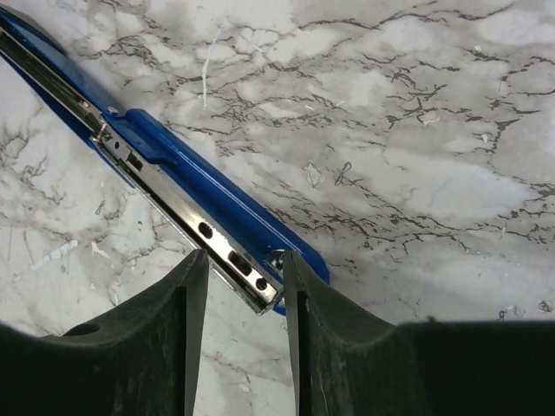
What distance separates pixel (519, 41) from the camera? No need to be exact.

roughly 15 cm

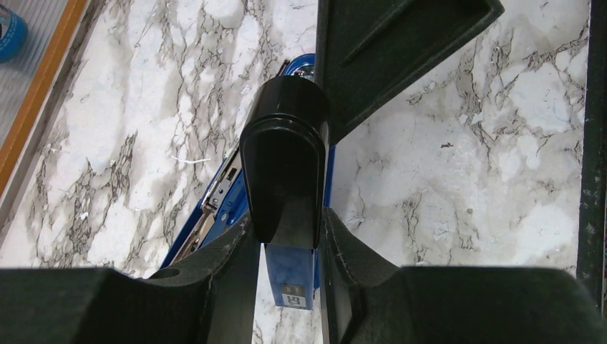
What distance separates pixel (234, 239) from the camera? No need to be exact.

roughly 10 cm

